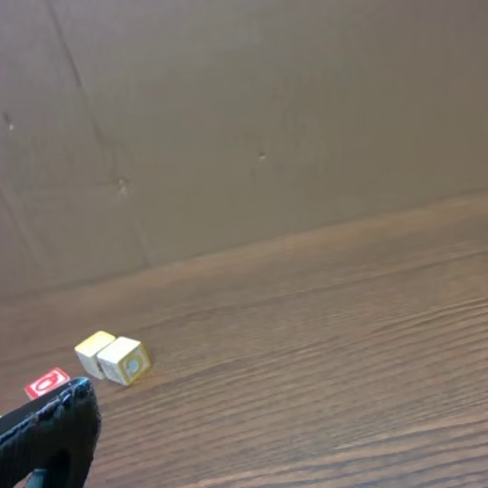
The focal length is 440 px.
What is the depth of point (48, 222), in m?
0.59
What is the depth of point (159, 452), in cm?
32.7
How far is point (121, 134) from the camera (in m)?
0.56
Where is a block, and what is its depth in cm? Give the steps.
Position in the image: (124, 358)
Edges: (105, 374), (142, 348)
Span in pixels = sqrt((142 - 105)^2 + (374 - 348)^2) = 45 px
Real span: about 4.2 cm
Depth = focal length * real span / span in pixels = 440 * 4.2 / 45 = 41.1 cm
